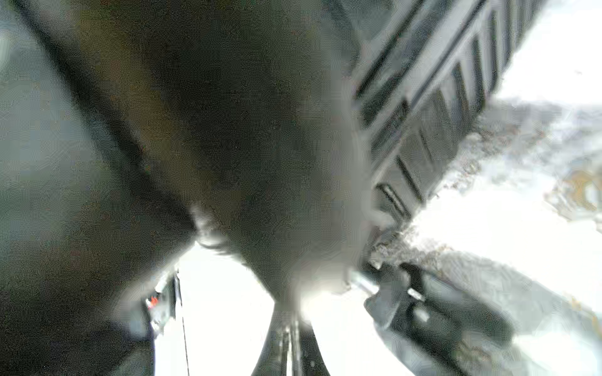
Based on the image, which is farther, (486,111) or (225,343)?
(225,343)

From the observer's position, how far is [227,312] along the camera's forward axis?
264mm

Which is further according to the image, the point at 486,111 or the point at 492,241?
the point at 486,111

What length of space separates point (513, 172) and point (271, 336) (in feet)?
0.586

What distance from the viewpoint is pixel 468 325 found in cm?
11.5

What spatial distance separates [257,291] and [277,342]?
0.198 metres

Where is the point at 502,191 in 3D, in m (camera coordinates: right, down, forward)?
(0.138, 0.004, 0.140)

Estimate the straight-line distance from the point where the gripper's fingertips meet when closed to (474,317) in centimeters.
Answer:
9.8

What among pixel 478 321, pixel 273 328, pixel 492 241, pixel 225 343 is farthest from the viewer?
pixel 225 343

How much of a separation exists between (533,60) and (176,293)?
51.7 cm

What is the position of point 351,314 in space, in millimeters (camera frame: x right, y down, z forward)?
(45, 96, 168)

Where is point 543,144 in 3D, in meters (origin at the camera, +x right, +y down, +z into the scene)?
(0.162, -0.025, 0.137)

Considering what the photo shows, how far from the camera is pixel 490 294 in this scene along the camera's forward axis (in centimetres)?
12.2

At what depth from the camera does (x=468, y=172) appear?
0.519 feet

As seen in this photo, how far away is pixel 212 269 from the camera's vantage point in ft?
1.091

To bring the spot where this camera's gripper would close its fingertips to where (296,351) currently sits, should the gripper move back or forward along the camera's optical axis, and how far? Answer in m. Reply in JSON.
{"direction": "back", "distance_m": 0.032}

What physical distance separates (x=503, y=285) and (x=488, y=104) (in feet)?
0.431

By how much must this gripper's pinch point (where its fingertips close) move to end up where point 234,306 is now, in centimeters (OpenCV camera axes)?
(-7.6, 8.9, 16.6)

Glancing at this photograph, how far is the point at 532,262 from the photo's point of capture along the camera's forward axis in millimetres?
117

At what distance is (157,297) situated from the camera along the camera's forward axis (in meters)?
0.387

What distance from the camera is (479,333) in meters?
0.112

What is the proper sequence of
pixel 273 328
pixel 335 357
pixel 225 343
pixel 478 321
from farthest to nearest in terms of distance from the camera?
pixel 225 343
pixel 335 357
pixel 478 321
pixel 273 328

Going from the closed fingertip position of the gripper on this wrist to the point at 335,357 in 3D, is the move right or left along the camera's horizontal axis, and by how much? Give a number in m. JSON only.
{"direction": "right", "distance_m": 0.031}

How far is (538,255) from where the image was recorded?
0.117 metres

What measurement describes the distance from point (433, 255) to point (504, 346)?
0.053 meters

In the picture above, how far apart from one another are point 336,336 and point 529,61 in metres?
0.253

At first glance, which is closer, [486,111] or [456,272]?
[456,272]
